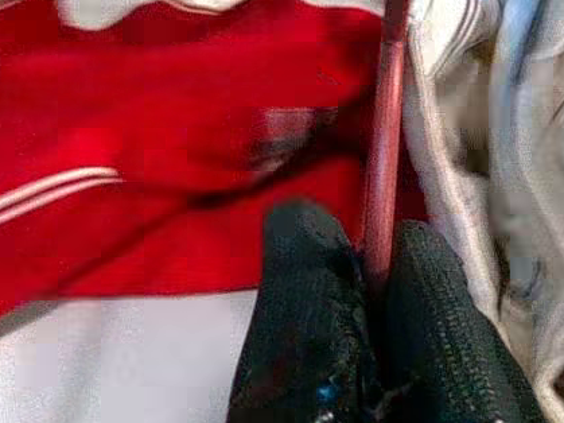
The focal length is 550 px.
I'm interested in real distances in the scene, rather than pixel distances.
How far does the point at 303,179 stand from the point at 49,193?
117mm

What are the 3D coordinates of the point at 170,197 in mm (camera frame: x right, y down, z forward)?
(-50, -6, 251)

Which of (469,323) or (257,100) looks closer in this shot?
(469,323)

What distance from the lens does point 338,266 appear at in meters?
0.072

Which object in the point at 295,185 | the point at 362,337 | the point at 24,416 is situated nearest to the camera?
the point at 362,337

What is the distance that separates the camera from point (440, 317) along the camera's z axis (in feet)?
0.209

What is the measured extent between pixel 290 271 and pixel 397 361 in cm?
1.7

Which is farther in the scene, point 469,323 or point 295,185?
point 295,185

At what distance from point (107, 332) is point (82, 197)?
5.6 cm

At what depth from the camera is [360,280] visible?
0.073 metres

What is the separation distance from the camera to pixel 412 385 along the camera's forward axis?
0.060 m

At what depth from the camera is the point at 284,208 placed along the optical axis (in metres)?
0.086

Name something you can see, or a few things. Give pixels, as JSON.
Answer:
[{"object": "thin red wire hanger", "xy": [395, 72]}]

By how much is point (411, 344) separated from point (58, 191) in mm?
185

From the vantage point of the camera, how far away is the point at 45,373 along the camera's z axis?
212 millimetres

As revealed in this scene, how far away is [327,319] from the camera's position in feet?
0.202

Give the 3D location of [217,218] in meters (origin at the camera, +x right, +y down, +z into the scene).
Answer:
(-0.030, 0.004, 0.260)

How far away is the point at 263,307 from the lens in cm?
6.7
